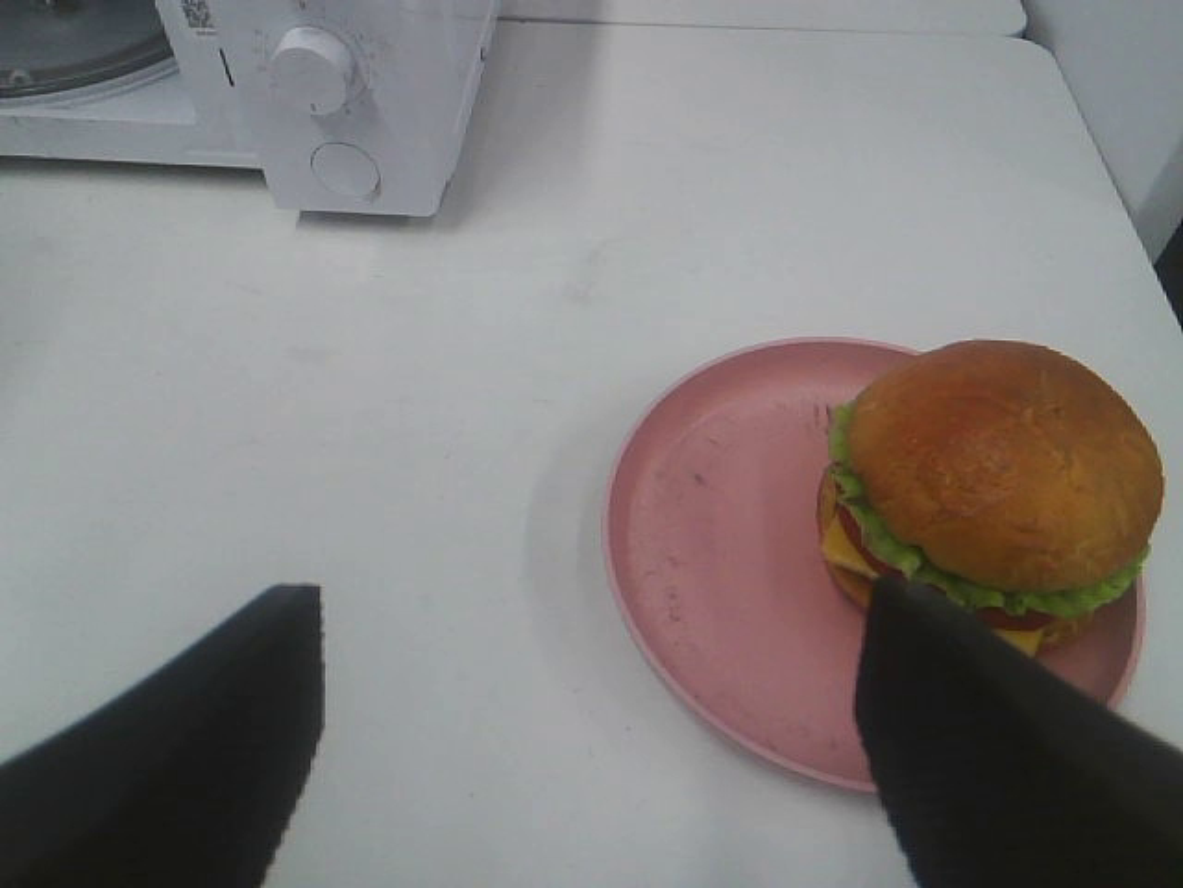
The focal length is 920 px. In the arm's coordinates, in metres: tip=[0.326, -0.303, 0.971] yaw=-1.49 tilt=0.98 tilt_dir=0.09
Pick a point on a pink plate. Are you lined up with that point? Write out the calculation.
Pink plate: pixel (731, 535)
Going straight down, the gripper lands: below the picture
Gap right in the picture ~ 0.066 m
Gap up in the picture ~ 0.140 m
Picture right, in the arm's axes = (cos(yaw), sin(yaw)) = (cos(-1.49), sin(-1.49)) = (0.081, -0.997)
Picture up, in the arm's axes = (-sin(yaw), cos(yaw)) = (0.997, 0.081)
Move = gap right * picture right + gap up * picture up = 0.066 * (0.081, -0.997) + 0.140 * (0.997, 0.081) = (0.145, -0.054) m
New position = tip + move = (0.326, -0.303) + (0.145, -0.054) = (0.471, -0.357) m
Length of the move = sqrt(0.145**2 + (-0.054)**2) = 0.155 m
Lined up (within 0.02 m)? 0.155 >= 0.02, so no
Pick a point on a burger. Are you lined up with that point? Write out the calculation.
Burger: pixel (997, 485)
Going straight down, the gripper lands: below the picture
Gap right in the picture ~ 0.132 m
Gap up in the picture ~ 0.106 m
Picture right, in the arm's axes = (cos(yaw), sin(yaw)) = (cos(-1.49), sin(-1.49)) = (0.081, -0.997)
Picture up, in the arm's axes = (-sin(yaw), cos(yaw)) = (0.997, 0.081)
Move = gap right * picture right + gap up * picture up = 0.132 * (0.081, -0.997) + 0.106 * (0.997, 0.081) = (0.116, -0.123) m
New position = tip + move = (0.326, -0.303) + (0.116, -0.123) = (0.442, -0.426) m
Length of the move = sqrt(0.116**2 + (-0.123)**2) = 0.169 m
Lined up (within 0.02 m)? 0.169 >= 0.02, so no
